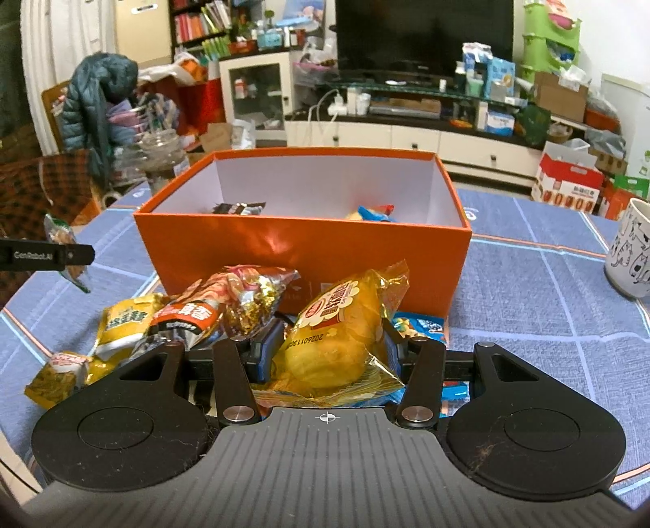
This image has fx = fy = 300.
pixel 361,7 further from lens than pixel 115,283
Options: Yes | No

Yes

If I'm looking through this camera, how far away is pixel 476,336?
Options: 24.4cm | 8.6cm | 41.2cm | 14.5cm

24.4cm

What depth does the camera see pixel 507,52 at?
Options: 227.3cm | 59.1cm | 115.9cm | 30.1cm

115.9cm

